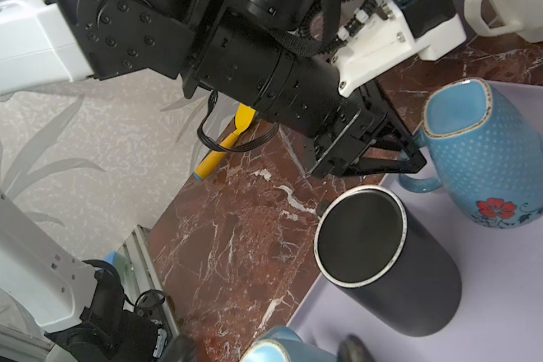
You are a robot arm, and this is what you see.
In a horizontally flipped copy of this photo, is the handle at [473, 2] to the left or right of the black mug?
Left.
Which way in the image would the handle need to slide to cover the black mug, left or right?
Left.
